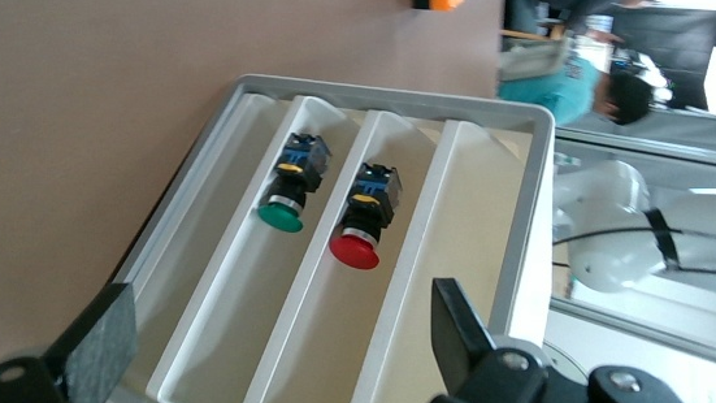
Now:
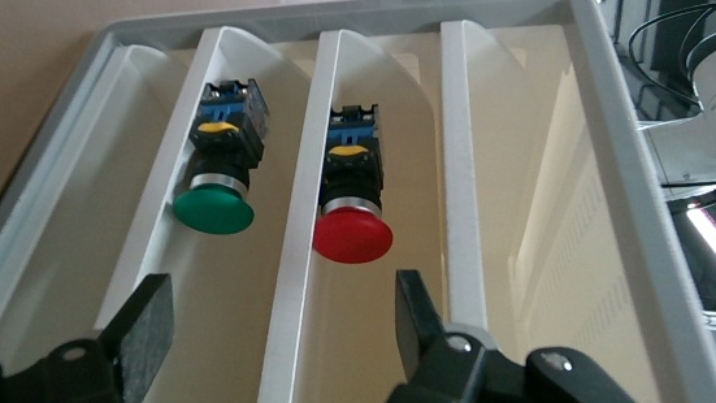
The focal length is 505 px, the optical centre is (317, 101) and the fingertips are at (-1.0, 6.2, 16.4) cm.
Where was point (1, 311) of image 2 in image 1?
[159, 258]
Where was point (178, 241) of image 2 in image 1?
[258, 230]
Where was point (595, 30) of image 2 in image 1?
[543, 150]
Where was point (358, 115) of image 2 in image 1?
[381, 172]
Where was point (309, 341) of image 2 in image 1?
[318, 307]
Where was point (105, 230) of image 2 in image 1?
[222, 212]
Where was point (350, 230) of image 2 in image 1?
[350, 250]
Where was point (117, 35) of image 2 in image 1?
[245, 86]
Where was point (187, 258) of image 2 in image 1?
[263, 239]
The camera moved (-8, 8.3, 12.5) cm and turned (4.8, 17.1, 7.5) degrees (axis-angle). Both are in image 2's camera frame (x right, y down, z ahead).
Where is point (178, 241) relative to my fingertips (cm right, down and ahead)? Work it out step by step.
Match in image 1: (258, 230)
Lens distortion: small
With the camera's turn undone = (258, 230) rotated by (-4.8, -17.1, -7.5) degrees = (114, 307)
Parallax in y = 307 − 241 = 66 px
Pixels from centre = 307 − 101 = 206 px
Depth = (focal length × move down − pixels from centre × move ahead) ÷ parallax = (505 × 8.3 − 206 × 12.5) ÷ 66 = (4191.5 − 2575) ÷ 66 = 1616.5 ÷ 66 = 24.5 cm
Right of the camera = (x − centre x) × depth ÷ focal length = (178 − 317) × 24.5 ÷ 505 = -6.7 cm
Down from the camera = (y − centre y) × depth ÷ focal length = (241 − 101) × 24.5 ÷ 505 = 6.8 cm
From the fingertips = (right, down, depth) − fingertips = (-6.7, 6.8, 24.5) − (-1.0, 6.2, 16.4) = (-5.7, 0.6, 8.1) cm
Between the fingers? no
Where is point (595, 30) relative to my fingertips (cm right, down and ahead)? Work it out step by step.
Match in image 1: (543, 150)
Lens distortion: small
With the camera's turn undone = (543, 150) rotated by (-4.8, -17.1, -7.5) degrees = (387, 169)
Parallax in x = 387 − 595 = -208 px
Pixels from centre = 387 − 317 = 70 px
Depth = (focal length × move right − pixels from centre × move ahead) ÷ parallax = (505 × (-8) − 70 × 12.5) ÷ (-208) = (-4040 − 875) ÷ (-208) = -4915 ÷ (-208) = 23.6 cm
Right of the camera ≈ 13.1 cm
Down from the camera ≈ -3.4 cm
From the fingertips = (right, down, depth) − fingertips = (13.1, -3.4, 23.6) − (-1.0, 6.2, 16.4) = (14.1, -9.6, 7.2) cm
Between the fingers? no
